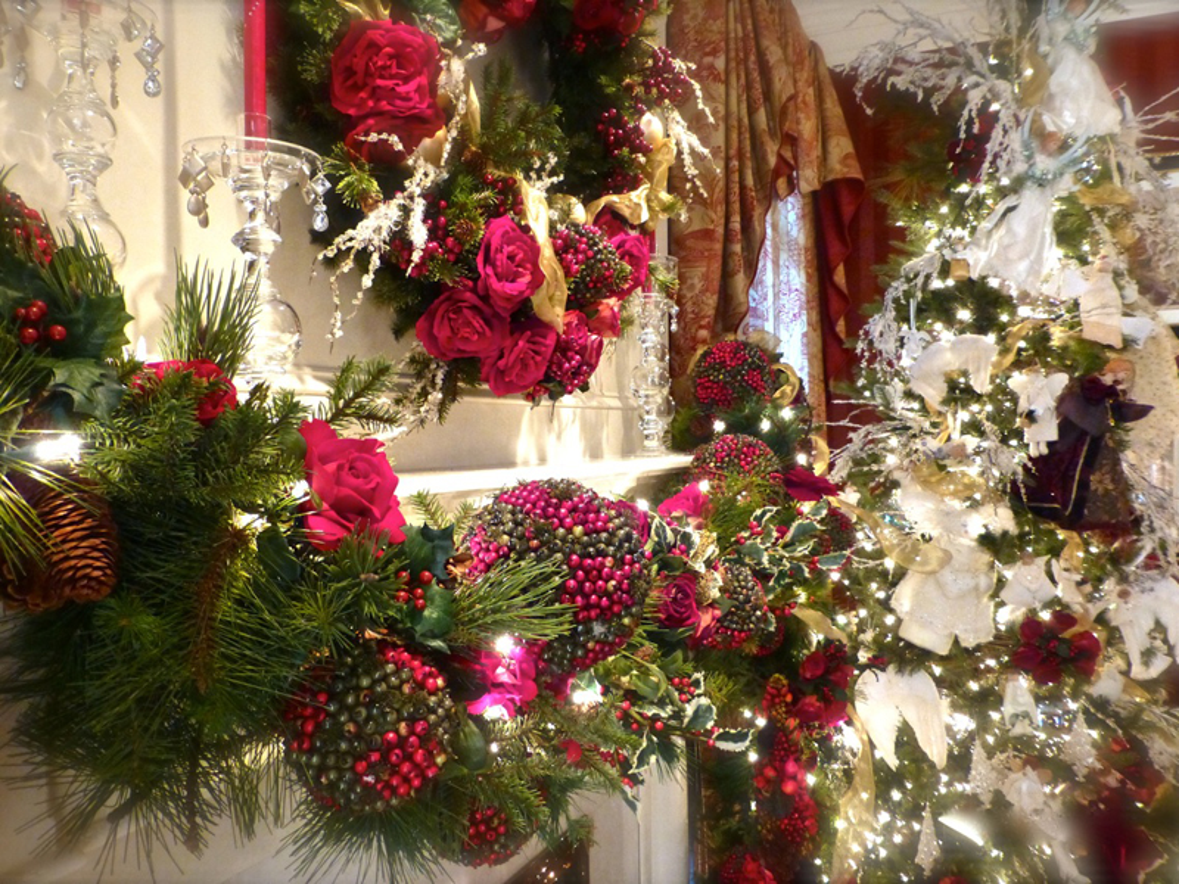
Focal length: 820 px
Operator: How much depth separates the berry ball ornament near (584, 562) from the burgundy flower near (388, 80)?
Robot: 10.8 cm
Operator: Which one is less deep in the scene, the gold ribbon near (548, 260) or the glass candlestick near (260, 229)?
Robot: The glass candlestick
Operator: What is the Euclidean distance between the gold ribbon near (548, 260) and the glass candlestick near (260, 229)?
Robot: 28.3 cm
Operator: In this image, which is closer: pixel (394, 117) or pixel (1147, 755)?
Robot: Pixel (394, 117)
Operator: Please give distance of the berry ball ornament near (584, 562) from the burgundy flower near (388, 80).
Robot: 46.0 cm
Operator: What's the camera depth reading for pixel (1033, 55)?
Robot: 97.3 cm
Operator: distance pixel (1147, 755) and pixel (520, 143)
Robot: 108.2 cm
